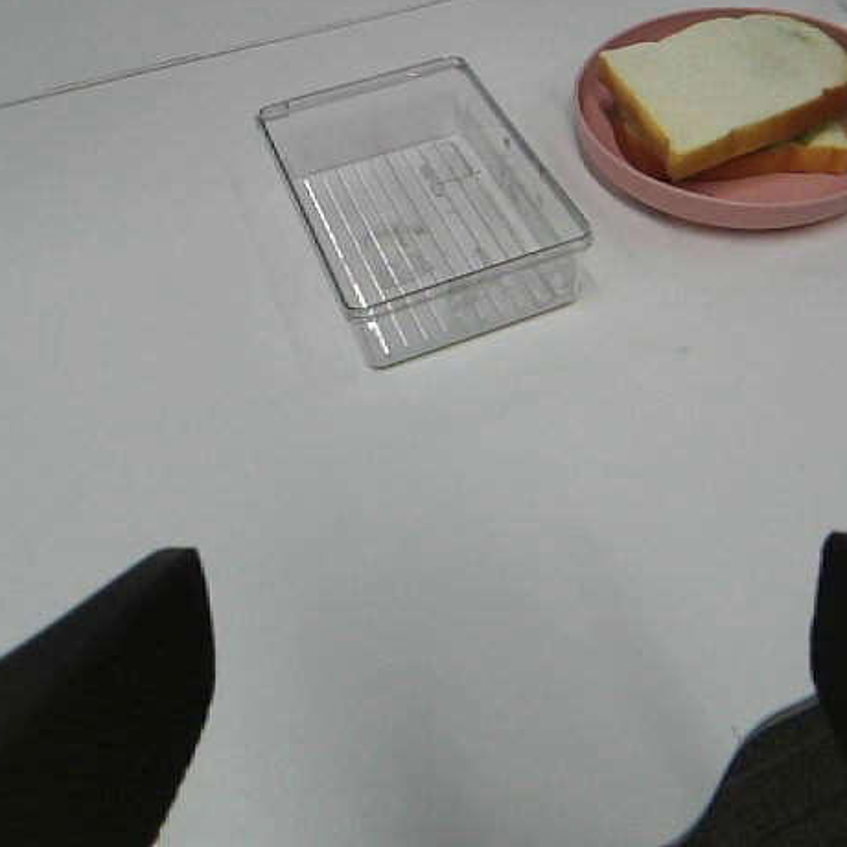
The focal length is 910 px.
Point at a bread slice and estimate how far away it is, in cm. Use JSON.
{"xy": [728, 87], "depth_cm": 53.5}
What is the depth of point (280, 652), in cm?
37.0
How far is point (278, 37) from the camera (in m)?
0.684
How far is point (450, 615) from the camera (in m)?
0.378
